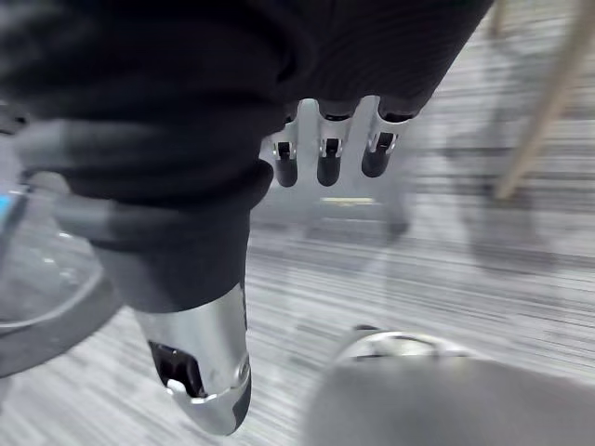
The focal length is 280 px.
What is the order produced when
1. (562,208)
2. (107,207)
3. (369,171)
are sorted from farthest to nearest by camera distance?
(562,208), (369,171), (107,207)

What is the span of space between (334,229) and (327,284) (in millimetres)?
126

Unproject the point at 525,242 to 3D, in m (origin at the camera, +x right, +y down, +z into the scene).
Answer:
(0.415, 0.013, 0.499)

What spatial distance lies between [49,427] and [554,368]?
1.276 m

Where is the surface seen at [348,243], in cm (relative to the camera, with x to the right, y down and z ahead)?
(12.8, 2.1, 62.7)

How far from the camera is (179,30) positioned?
0.042m

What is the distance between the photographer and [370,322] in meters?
0.561

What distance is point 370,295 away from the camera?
576 millimetres

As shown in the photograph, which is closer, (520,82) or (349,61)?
(349,61)

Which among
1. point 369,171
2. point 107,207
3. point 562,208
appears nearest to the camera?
point 107,207

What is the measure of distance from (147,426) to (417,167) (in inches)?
35.53

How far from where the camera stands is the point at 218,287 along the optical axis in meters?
0.063

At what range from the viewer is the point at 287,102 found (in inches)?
2.81

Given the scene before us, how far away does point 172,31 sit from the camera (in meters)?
0.042

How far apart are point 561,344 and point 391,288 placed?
0.870 feet

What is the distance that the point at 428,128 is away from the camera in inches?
24.71

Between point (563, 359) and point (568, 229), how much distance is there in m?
0.213

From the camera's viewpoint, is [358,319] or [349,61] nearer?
[349,61]

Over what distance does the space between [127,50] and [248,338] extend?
68.2 cm

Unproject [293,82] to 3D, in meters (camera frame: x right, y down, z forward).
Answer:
(0.001, -0.035, 0.064)

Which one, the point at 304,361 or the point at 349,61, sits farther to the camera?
the point at 304,361

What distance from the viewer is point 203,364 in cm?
7.0

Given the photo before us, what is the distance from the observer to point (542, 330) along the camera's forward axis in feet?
1.493
